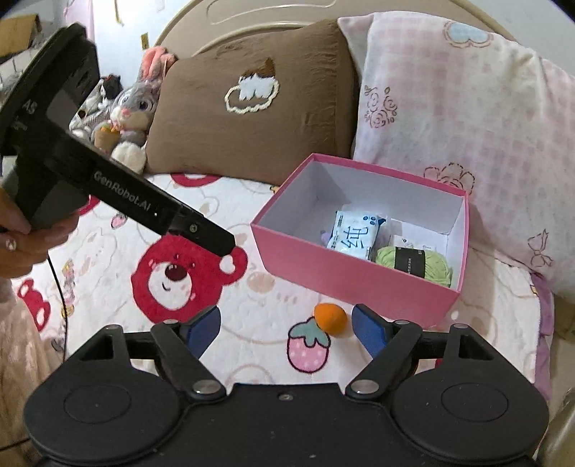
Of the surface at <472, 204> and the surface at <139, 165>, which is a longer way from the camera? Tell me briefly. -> The surface at <139, 165> is more distant.
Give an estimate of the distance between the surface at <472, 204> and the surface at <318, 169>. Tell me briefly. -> About 284 millimetres apart.
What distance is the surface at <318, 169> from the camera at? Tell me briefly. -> I'd estimate 475 millimetres.
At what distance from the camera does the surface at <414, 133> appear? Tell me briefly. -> Estimated at 362 millimetres.
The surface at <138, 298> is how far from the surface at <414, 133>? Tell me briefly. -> About 548 millimetres apart.
